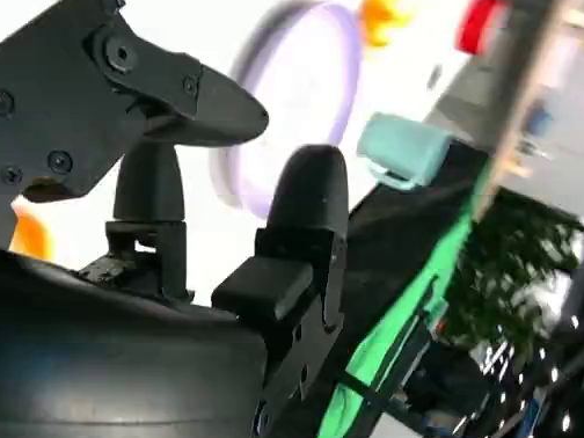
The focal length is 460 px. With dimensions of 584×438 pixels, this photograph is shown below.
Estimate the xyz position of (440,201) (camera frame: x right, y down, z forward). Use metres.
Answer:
(0.343, -0.041, 1.067)

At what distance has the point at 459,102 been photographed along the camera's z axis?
2.130 metres

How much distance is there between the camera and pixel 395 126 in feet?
1.961

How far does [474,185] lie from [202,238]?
851 mm

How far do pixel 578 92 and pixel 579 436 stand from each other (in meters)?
4.166

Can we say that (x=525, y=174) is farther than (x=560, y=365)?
No

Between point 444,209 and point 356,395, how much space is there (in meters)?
0.463

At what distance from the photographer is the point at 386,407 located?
2.717ft

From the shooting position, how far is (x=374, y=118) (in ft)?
2.001

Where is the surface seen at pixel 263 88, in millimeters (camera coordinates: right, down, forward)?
(-23, -103, 363)

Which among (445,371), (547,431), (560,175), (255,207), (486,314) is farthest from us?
(547,431)

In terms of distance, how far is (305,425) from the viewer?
31.40 inches

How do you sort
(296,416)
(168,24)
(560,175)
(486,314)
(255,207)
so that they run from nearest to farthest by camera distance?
(168,24) < (255,207) < (296,416) < (560,175) < (486,314)

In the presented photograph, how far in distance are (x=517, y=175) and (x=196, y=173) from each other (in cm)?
239.4

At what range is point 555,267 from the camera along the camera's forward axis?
3.759 m

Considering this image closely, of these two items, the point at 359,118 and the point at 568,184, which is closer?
the point at 359,118

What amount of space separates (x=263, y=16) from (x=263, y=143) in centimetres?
10.5

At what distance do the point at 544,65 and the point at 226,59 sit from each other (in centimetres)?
189.6

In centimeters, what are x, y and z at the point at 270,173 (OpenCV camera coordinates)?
(-2.0, -4.3, 42.8)

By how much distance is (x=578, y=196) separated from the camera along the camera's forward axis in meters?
2.303

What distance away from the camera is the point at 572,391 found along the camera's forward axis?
15.806 ft

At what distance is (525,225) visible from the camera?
11.611ft

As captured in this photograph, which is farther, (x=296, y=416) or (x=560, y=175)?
(x=560, y=175)
